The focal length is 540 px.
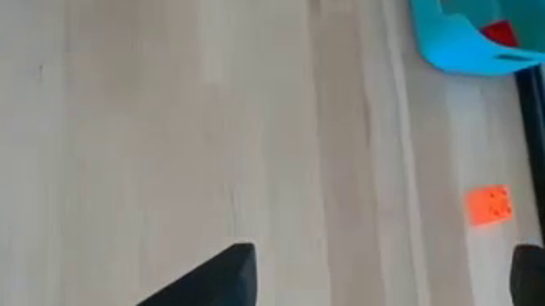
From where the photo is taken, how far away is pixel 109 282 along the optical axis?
347mm

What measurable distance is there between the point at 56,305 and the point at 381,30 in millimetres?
350

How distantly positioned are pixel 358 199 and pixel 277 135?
0.281 ft

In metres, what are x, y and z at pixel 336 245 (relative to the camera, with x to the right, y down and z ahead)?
(0.051, 0.074, 0.417)

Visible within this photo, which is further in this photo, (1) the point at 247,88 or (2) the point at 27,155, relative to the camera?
(1) the point at 247,88

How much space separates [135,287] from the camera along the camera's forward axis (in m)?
0.352

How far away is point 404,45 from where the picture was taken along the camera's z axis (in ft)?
1.641

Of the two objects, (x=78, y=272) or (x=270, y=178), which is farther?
(x=270, y=178)

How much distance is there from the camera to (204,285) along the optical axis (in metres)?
0.088

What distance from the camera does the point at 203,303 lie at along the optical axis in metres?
0.081

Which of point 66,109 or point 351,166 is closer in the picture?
point 66,109

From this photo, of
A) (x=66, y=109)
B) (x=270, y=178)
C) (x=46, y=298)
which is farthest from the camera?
(x=270, y=178)

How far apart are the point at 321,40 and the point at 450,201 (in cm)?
18.5

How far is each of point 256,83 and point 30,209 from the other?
0.185 metres

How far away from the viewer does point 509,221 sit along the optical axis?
19.48 inches

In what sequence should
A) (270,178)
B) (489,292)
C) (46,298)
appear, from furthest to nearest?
(489,292) > (270,178) > (46,298)

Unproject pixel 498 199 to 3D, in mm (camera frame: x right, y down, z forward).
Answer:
(207, 43, 469)

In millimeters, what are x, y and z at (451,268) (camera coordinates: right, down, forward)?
(159, 102, 454)

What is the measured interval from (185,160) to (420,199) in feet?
0.685

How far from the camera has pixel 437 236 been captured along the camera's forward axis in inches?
18.00

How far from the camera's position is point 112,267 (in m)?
0.350

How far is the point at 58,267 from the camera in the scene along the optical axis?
33.8 cm
